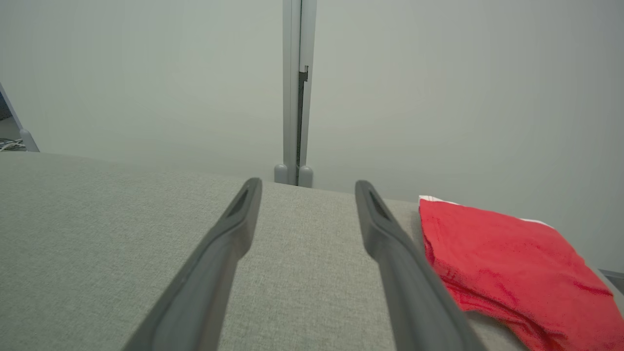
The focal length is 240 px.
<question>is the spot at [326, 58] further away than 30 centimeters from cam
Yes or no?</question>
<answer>yes</answer>
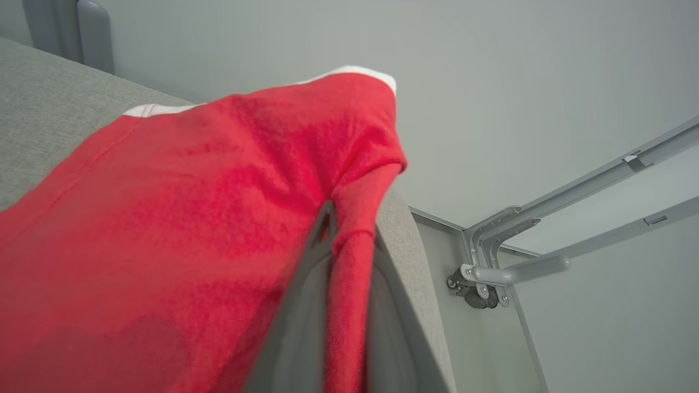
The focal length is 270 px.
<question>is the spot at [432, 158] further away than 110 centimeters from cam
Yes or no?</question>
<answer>no</answer>
